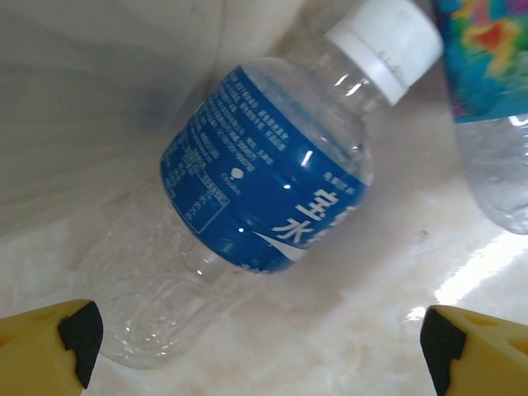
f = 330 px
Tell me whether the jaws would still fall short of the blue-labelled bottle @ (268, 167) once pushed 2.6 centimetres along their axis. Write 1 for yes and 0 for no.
0
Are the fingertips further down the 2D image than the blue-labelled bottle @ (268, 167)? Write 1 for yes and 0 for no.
1
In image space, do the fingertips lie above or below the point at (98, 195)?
below
